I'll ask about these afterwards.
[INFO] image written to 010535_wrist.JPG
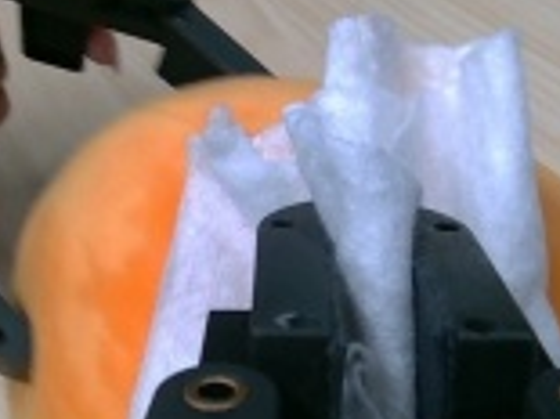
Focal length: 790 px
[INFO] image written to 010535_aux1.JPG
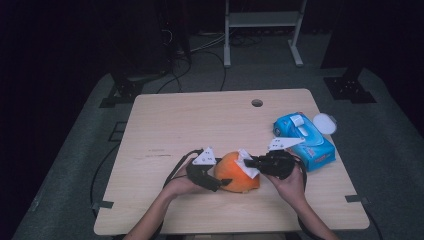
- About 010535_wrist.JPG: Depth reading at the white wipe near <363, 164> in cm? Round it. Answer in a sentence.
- The scene depth at the white wipe near <363, 164> is 10 cm.
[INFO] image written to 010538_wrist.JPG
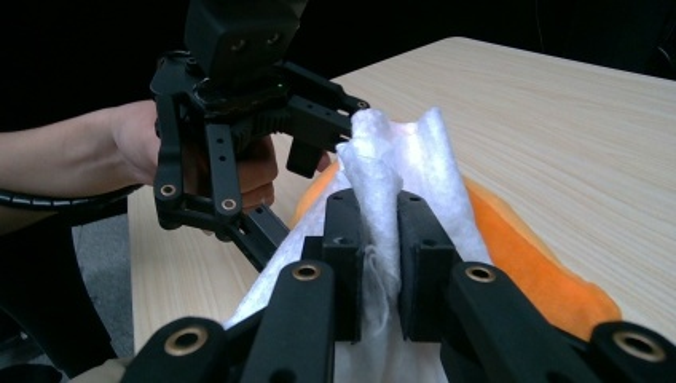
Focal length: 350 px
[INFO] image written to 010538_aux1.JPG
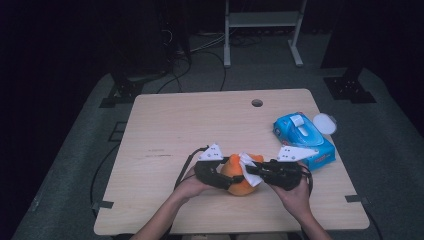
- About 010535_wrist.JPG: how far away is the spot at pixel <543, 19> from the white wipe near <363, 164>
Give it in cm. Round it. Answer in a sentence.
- As the crow flies, the white wipe near <363, 164> to the spot at pixel <543, 19> is 22 cm.
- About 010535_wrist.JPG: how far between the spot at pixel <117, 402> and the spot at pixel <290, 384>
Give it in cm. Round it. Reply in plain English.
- Straight-line distance, the spot at pixel <117, 402> to the spot at pixel <290, 384>: 4 cm.
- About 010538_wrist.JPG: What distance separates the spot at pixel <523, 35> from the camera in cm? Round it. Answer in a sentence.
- From the look of it, the spot at pixel <523, 35> is 135 cm from the camera.
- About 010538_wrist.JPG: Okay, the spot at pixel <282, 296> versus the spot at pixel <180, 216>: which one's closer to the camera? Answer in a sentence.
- Between the spot at pixel <180, 216> and the spot at pixel <282, 296>, the nearer to the camera turns out to be the spot at pixel <282, 296>.
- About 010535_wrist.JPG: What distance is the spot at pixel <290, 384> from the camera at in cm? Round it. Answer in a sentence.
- The spot at pixel <290, 384> lies at roughly 7 cm from the camera.
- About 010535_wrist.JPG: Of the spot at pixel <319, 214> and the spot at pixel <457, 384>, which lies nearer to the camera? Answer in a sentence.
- Comparing the spot at pixel <319, 214> and the spot at pixel <457, 384>, the smaller distance from the camera belongs to the spot at pixel <457, 384>.
